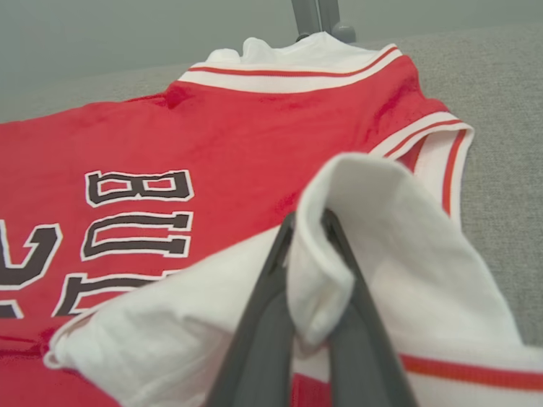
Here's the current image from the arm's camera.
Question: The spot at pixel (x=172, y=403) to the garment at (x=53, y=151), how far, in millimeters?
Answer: Around 212 millimeters.

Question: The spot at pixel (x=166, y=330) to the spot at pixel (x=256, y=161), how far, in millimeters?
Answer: Around 111 millimeters.

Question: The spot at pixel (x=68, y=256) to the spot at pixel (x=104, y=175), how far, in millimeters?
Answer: Around 56 millimeters.

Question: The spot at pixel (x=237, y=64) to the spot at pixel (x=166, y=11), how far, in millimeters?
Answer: Around 463 millimeters.

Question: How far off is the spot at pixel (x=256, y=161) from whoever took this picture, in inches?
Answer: Around 7.7 inches.

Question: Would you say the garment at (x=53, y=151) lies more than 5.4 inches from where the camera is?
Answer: Yep.

